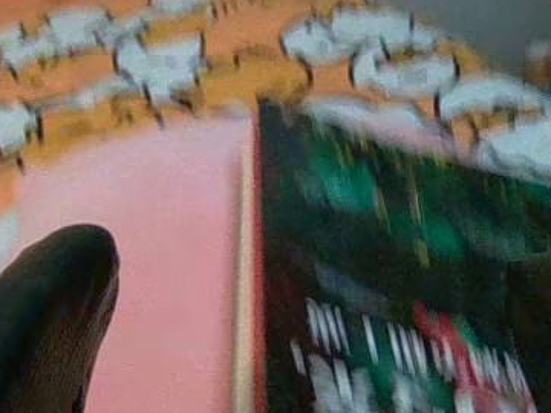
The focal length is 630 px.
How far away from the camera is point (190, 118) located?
0.583 meters

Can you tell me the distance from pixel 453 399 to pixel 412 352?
0.014 m

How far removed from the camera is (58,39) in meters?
0.817

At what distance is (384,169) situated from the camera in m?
0.219

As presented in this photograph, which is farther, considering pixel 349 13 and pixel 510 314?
pixel 349 13

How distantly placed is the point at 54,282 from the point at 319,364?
0.072 m

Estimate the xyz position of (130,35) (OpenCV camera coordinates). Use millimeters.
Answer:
(-186, -219, 805)

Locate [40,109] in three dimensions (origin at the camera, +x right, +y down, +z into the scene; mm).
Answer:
(-239, -98, 632)

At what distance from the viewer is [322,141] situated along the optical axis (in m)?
0.220

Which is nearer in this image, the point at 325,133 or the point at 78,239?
the point at 78,239

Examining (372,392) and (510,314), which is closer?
(510,314)

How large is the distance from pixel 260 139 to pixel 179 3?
751mm

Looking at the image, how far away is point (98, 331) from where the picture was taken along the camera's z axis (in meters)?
0.096

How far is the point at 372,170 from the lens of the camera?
0.708ft

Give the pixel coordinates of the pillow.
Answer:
(164,280)

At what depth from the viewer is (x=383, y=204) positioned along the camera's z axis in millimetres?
199

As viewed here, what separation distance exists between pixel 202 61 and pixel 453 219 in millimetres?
544

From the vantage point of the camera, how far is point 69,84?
68.5 centimetres
